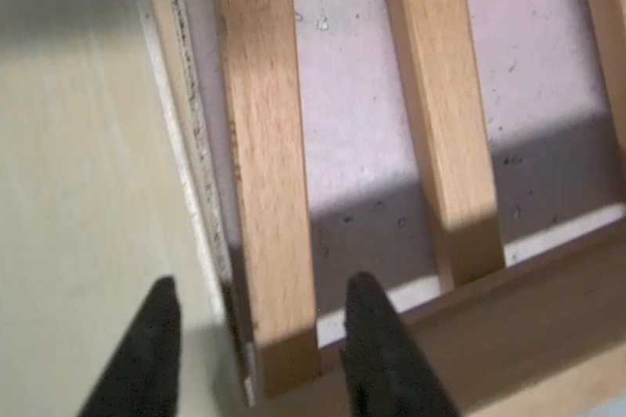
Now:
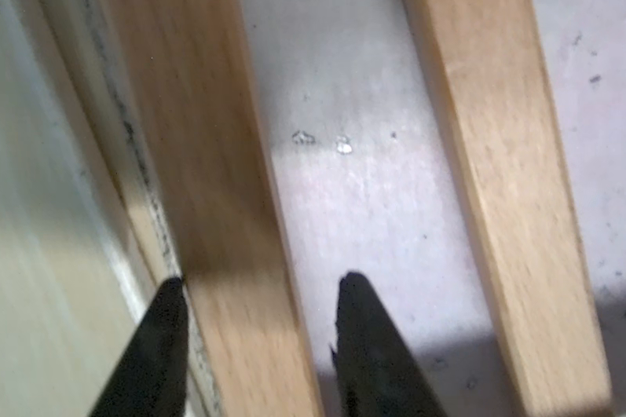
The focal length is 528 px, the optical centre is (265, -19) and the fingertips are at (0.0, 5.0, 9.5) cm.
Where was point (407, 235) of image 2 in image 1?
[362, 98]
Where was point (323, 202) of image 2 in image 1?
[307, 69]
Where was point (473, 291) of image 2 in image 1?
[406, 143]
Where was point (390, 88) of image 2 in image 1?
out of view
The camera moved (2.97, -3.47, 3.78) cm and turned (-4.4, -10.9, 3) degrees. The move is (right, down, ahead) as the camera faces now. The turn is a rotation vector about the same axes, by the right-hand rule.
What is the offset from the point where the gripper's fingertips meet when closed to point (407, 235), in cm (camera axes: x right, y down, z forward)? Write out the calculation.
Same point in image 1: (362, 98)
Lens distortion: small
Without the rotation = (362, 98) rotated by (4.4, 10.9, -3) degrees = (474, 53)
Shift in y = 53 − 235 = -182 px
Pixels from centre = 53 − (-19) = 72 px
Depth = (focal length × move down − pixels from centre × move ahead) / shift = (528 × (-3.47) − 72 × 3.78) / (-182) = (-1832.16 − 272.16) / (-182) = -2104.32 / (-182) = 11.6 cm
Right of the camera ≈ 3.1 cm
Down from the camera ≈ 5.2 cm
Offset = (right, down, depth) − fingertips = (3.1, 5.2, 11.6) − (0.0, 5.0, 9.5) = (3.1, 0.2, 2.1) cm
Between the fingers? no
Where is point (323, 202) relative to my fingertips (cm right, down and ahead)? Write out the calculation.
Same point in image 1: (307, 69)
Lens distortion: small
Without the rotation = (307, 69) rotated by (4.4, 10.9, -3) degrees = (414, 25)
Shift in y = 25 − 202 = -177 px
Pixels from centre = 25 − (-19) = 44 px
Depth = (focal length × move down − pixels from centre × move ahead) / shift = (528 × (-3.47) − 44 × 3.78) / (-177) = (-1832.16 − 166.32) / (-177) = -1998.48 / (-177) = 11.3 cm
Right of the camera ≈ 1.3 cm
Down from the camera ≈ 4.4 cm
Offset = (right, down, depth) − fingertips = (1.3, 4.4, 11.3) − (0.0, 5.0, 9.5) = (1.3, -0.6, 1.8) cm
Between the fingers? no
